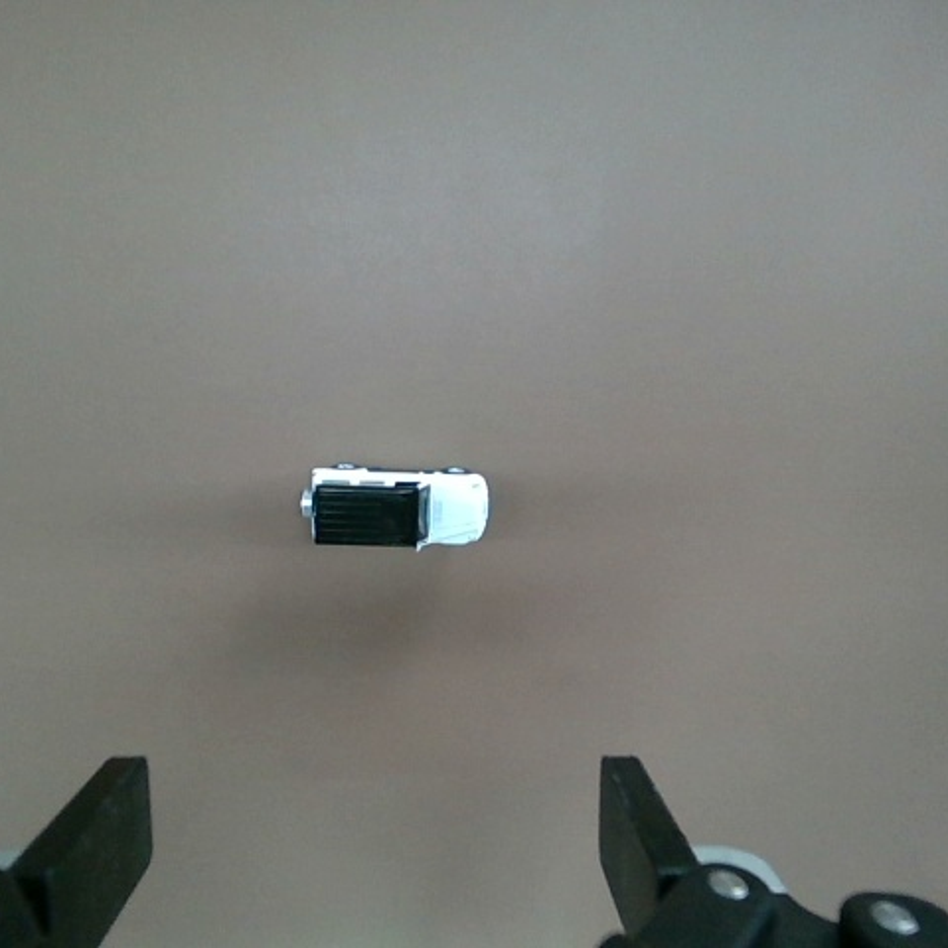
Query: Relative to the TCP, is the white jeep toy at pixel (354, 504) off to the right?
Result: No
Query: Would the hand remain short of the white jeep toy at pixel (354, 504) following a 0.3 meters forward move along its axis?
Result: Yes
